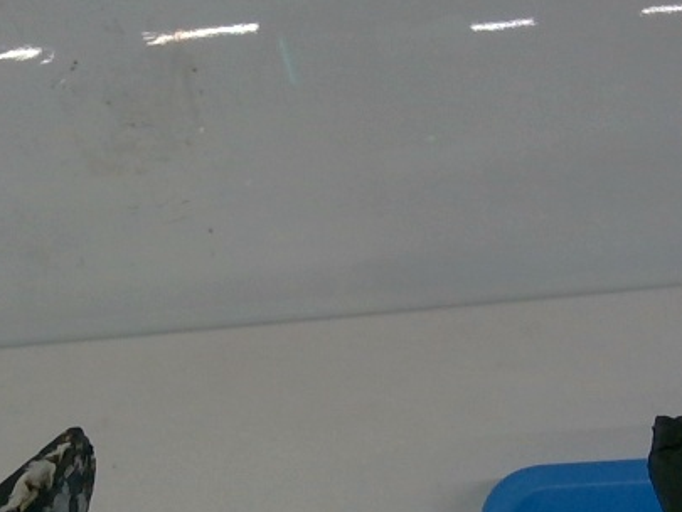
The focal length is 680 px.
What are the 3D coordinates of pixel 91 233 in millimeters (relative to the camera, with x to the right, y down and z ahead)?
(-179, -16, 482)

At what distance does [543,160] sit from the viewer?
470 mm

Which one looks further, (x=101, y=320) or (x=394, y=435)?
(x=101, y=320)

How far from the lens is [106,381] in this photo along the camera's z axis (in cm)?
44.8

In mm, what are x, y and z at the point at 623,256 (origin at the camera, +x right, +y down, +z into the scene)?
(203, 1, 494)

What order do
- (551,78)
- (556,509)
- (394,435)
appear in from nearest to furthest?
1. (556,509)
2. (394,435)
3. (551,78)

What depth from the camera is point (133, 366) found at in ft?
1.505

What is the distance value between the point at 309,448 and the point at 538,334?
172 millimetres

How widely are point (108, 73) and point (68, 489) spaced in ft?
1.334

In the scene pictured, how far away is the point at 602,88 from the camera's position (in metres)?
0.456

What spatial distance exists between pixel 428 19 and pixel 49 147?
26.5cm

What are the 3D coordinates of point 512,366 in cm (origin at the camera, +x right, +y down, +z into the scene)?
(10.8, 7.0, 42.7)

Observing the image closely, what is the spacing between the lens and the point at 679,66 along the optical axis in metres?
0.453

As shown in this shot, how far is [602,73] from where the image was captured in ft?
1.484

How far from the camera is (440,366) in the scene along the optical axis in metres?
0.433

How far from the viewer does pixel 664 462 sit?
9.5cm

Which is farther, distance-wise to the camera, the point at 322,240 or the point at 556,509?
the point at 322,240

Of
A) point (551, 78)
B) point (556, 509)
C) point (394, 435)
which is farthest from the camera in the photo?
point (551, 78)

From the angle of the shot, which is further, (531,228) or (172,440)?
(531,228)

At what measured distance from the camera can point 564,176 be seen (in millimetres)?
474

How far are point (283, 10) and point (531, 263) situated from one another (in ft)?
0.798

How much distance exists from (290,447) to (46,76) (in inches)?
11.31

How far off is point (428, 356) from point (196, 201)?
0.192 metres
